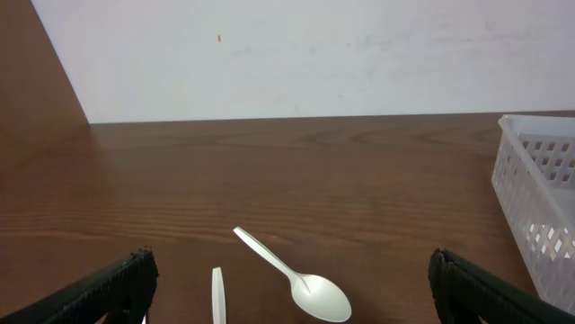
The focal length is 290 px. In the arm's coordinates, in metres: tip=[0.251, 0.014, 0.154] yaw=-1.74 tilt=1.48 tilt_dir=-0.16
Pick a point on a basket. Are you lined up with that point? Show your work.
Basket: at (534, 174)
Spot straight below the gripper: below the picture
Error right in the picture ≈ 0.212 m
Error up in the picture ≈ 0.151 m
Picture right, in the arm's axes = (cos(yaw), sin(yaw)) = (cos(-1.74), sin(-1.74)) = (-0.168, -0.986)
Picture up, in the arm's axes = (-sin(yaw), cos(yaw)) = (0.986, -0.168)
Move = error right × picture right + error up × picture up = 0.212 × (-0.168, -0.986) + 0.151 × (0.986, -0.168) = (0.113, -0.234) m
New position = tip + move = (0.251, 0.014) + (0.113, -0.234) = (0.364, -0.220) m
Length of the move = √(0.113² + (-0.234)²) = 0.260 m
Lined up (within 0.02 m)? 0.260 ≥ 0.02, so no
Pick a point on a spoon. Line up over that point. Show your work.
Spoon: at (320, 298)
Spot straight below the gripper: below the picture
Error right in the picture ≈ 0.017 m
Error up in the picture ≈ 0.094 m
Picture right, in the arm's axes = (cos(yaw), sin(yaw)) = (cos(-1.74), sin(-1.74)) = (-0.168, -0.986)
Picture up, in the arm's axes = (-sin(yaw), cos(yaw)) = (0.986, -0.168)
Move = error right × picture right + error up × picture up = 0.017 × (-0.168, -0.986) + 0.094 × (0.986, -0.168) = (0.090, -0.033) m
New position = tip + move = (0.251, 0.014) + (0.090, -0.033) = (0.341, -0.019) m
Length of the move = √(0.090² + (-0.033)²) = 0.096 m
Lined up to begin with (within 0.02 m)? 0.096 ≥ 0.02, so no
